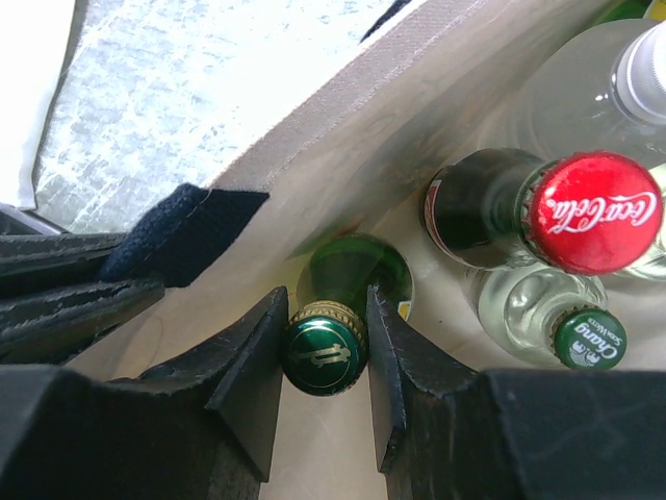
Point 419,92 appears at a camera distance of 13.5 centimetres.
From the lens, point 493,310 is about 20.0 centimetres away.
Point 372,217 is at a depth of 29.4 centimetres.
